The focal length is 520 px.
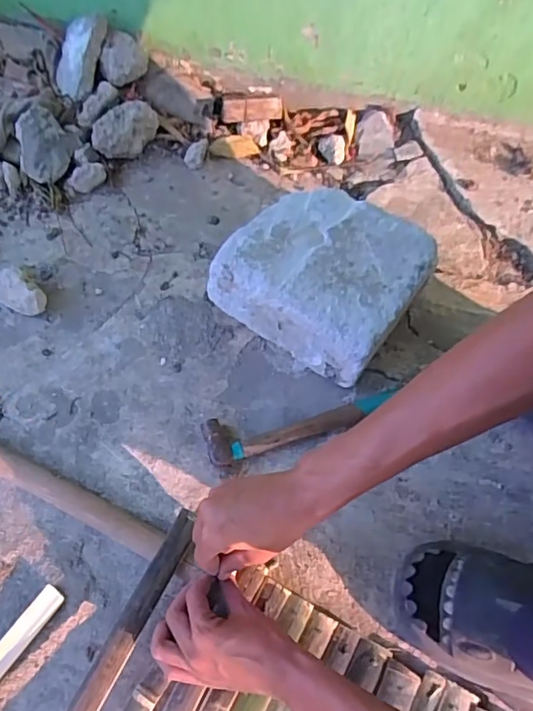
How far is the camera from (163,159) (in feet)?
2.96

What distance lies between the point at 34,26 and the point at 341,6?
49.6 centimetres

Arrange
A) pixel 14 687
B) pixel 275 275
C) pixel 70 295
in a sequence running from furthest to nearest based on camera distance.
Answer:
pixel 70 295 → pixel 275 275 → pixel 14 687

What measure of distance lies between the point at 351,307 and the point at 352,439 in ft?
0.77

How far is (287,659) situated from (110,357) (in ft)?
1.47

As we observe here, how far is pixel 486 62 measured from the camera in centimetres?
88.7

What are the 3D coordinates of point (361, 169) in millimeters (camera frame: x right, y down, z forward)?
(128, -257, 926)

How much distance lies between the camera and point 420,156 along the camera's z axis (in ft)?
3.02

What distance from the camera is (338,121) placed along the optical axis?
3.166ft

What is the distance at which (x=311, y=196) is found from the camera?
728 mm

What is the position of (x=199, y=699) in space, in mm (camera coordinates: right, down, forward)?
(-66, 341, 445)

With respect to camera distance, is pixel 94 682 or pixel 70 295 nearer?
pixel 94 682

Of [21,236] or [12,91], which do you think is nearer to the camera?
[21,236]

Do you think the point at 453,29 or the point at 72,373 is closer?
the point at 72,373

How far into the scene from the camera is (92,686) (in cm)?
43.5

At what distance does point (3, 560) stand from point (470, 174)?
2.749 feet

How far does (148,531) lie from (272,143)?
0.65 metres

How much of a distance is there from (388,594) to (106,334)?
0.49 m

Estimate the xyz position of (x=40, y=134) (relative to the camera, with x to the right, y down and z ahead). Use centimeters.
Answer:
(-34.3, -30.4, 82.3)

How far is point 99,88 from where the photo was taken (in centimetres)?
91.3

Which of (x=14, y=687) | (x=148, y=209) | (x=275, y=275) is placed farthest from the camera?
(x=148, y=209)

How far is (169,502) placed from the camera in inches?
23.33

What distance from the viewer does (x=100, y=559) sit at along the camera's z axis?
1.783ft
